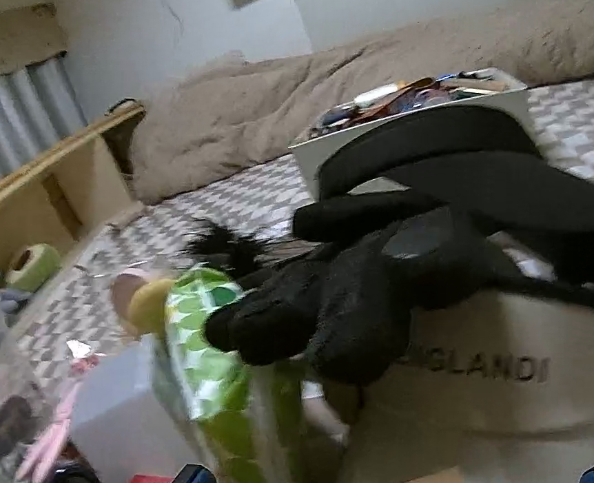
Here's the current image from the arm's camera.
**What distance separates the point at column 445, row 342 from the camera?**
16 centimeters

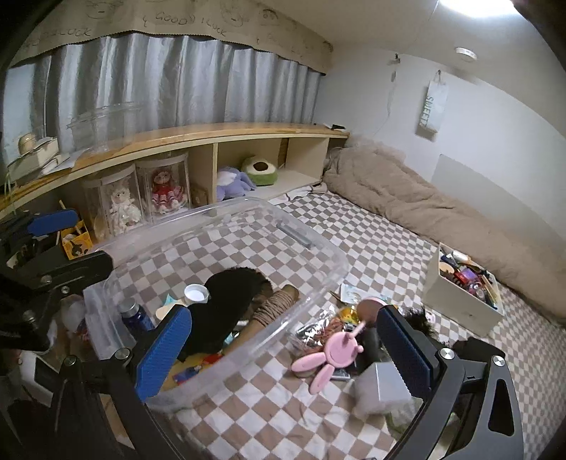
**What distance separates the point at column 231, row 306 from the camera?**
38 centimeters

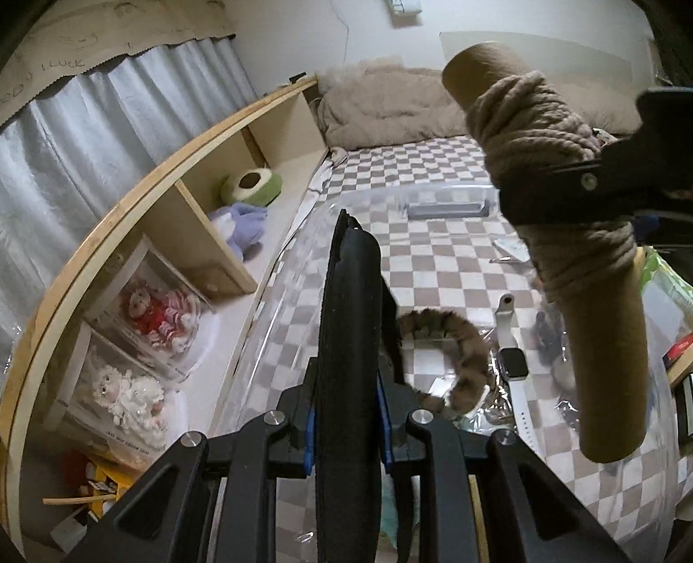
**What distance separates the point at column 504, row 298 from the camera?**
30 centimeters

